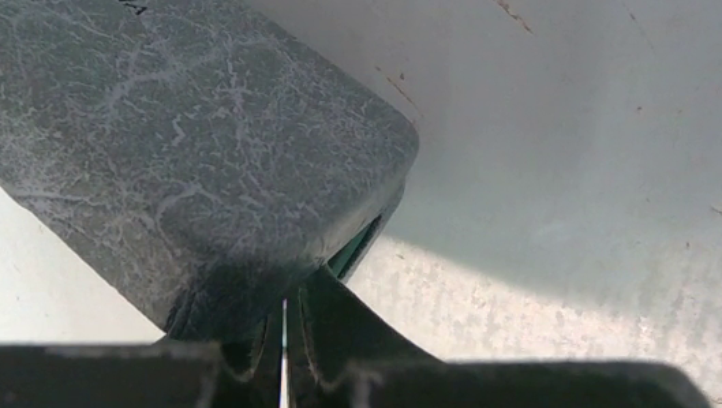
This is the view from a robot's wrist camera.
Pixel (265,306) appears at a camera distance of 8.2 cm.
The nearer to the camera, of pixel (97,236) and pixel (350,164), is pixel (97,236).
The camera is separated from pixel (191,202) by 7.8 cm.
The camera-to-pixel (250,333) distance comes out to 8.2 cm.
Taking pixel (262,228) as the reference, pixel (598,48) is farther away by 3.4 cm.
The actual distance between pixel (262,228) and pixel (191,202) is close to 1.0 cm.
